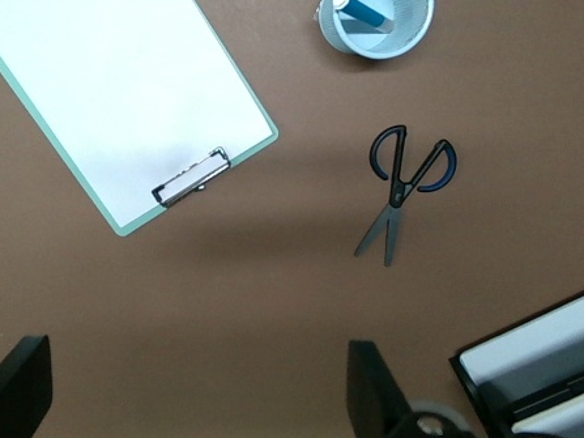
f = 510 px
To bring the tool in line with the blue marker, nudge it right.
The blue marker lies ahead of the gripper tips, along the gripper axis, by 30 centimetres.
